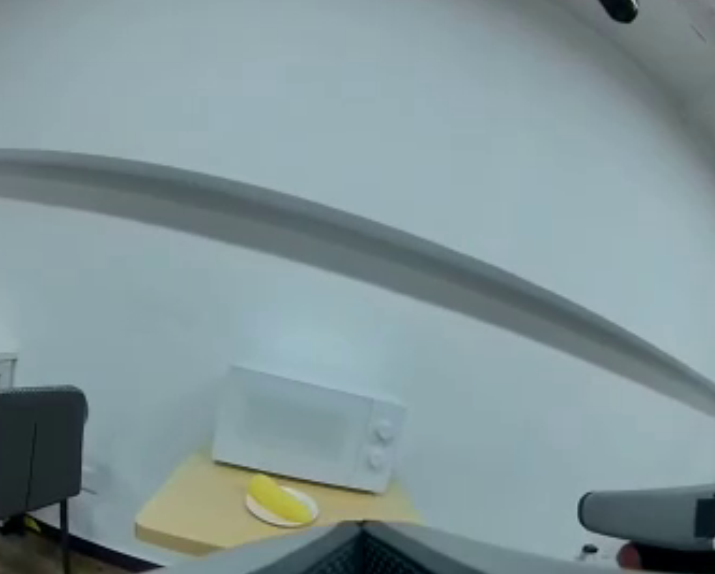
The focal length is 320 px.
Question: Find the distance between the point at (x=604, y=512) and the camera. Measure in centimetres. Round it.
Answer: 12

Question: I'm checking: the point at (x=619, y=379) further than 300 cm from the camera?
Answer: no

Question: Tell me how far into the scene the point at (x=512, y=572) sits, measured from the camera. Measure in centimetres. Round it.
Answer: 6

Question: Estimate how far the point at (x=630, y=362) lies from the point at (x=619, y=379) in the physical scene. Measure in centimetres. Round it.
Answer: 11

Question: I want to know how far the point at (x=524, y=465) is from the camera. Measure in centimetres. Round it.
Answer: 112

Question: I need the actual distance from the point at (x=512, y=572) to the point at (x=524, y=465), not the on-screen one. Measure in centimetres. Round it.
Answer: 141

Question: Does the point at (x=630, y=362) lie beyond 200 cm of the camera?
Answer: no

